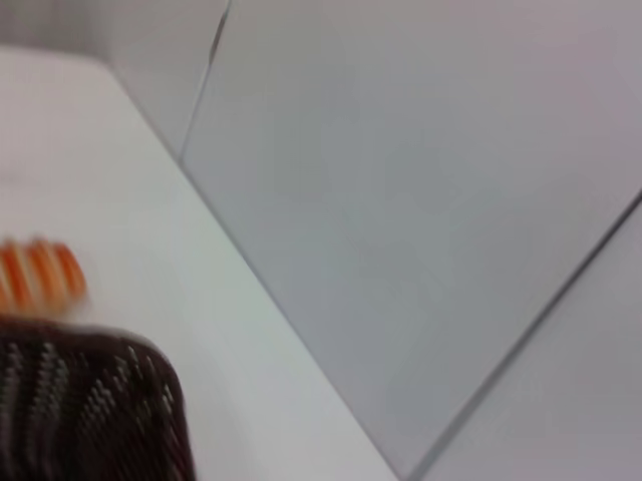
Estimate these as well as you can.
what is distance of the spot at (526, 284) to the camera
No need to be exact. Its depth is about 0.37 m.
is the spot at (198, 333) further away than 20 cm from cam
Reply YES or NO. YES.
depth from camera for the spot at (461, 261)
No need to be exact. 0.40 m or so.
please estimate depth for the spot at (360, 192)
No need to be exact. I'd estimate 0.47 m.
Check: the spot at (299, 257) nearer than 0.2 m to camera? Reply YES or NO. NO.
